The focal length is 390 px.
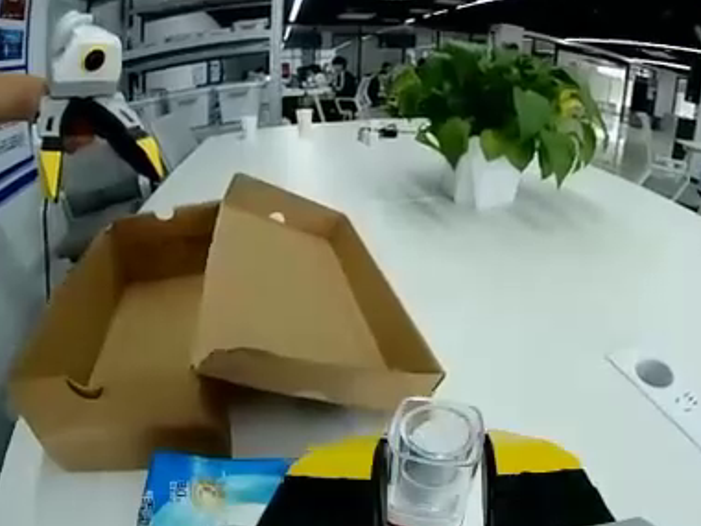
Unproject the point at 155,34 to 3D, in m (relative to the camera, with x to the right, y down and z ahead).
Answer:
(-2.124, -2.262, 3.119)

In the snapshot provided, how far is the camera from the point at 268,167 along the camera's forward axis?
0.973 metres

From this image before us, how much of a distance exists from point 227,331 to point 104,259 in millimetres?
259

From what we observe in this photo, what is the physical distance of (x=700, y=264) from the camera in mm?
424

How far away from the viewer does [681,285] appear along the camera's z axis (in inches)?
14.96

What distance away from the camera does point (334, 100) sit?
207.49 inches

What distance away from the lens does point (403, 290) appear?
424 mm

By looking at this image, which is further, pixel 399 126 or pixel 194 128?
pixel 194 128

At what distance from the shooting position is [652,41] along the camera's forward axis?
11.847ft

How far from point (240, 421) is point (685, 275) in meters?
0.579

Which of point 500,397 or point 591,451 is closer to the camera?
point 591,451

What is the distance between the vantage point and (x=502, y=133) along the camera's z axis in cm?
51.7

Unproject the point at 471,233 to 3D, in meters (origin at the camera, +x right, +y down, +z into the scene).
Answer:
(0.177, -0.044, 0.553)

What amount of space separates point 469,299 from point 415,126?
128.4 cm

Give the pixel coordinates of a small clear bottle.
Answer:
[432, 495]

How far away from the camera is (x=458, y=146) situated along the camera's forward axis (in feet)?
1.696

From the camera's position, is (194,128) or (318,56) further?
(318,56)

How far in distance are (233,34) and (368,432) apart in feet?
7.489
